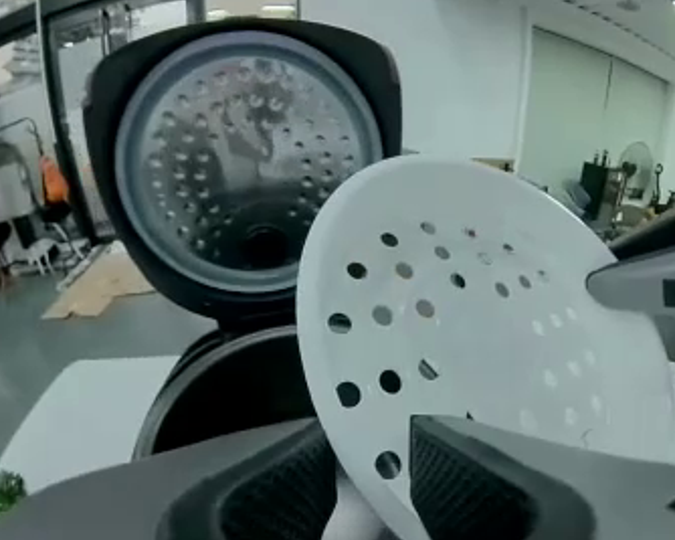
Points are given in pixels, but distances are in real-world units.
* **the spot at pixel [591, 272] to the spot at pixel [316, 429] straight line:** 7.5 inches
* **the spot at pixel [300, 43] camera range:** 7.9 inches
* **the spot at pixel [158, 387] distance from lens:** 19.0 inches
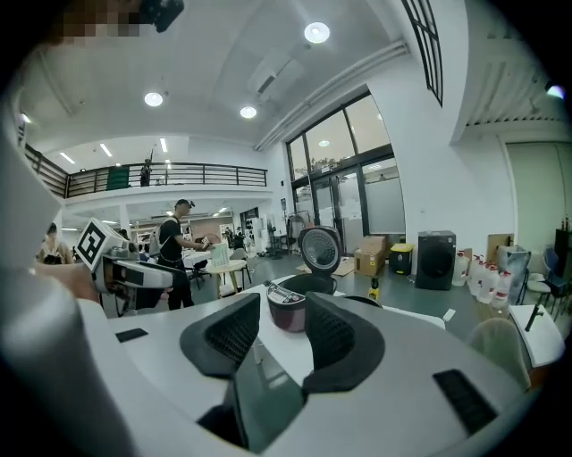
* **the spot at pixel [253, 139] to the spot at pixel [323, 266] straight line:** 225.0 inches
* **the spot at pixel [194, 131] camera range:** 135.8 inches
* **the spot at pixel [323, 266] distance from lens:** 28.7 inches
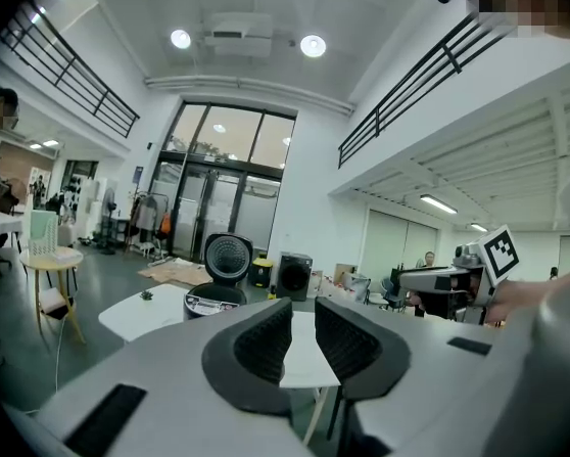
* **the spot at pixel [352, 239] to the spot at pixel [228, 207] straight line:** 124.6 inches
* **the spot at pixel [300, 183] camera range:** 138.9 inches
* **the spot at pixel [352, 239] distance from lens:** 142.3 inches
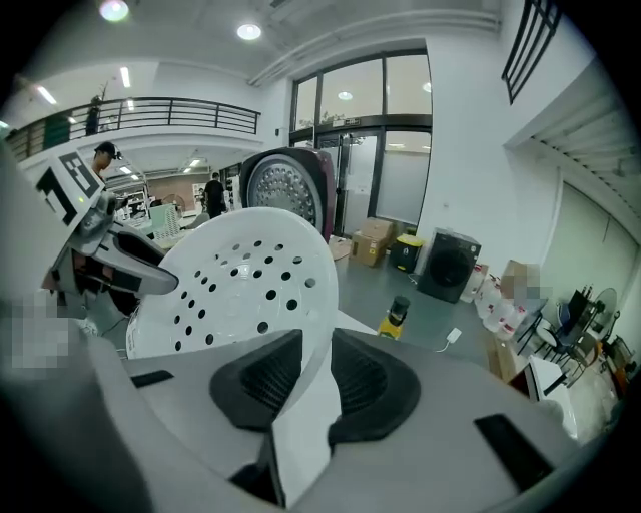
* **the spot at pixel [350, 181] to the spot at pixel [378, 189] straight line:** 25.6 inches
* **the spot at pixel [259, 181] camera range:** 12.4 inches
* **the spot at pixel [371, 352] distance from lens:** 2.7 inches
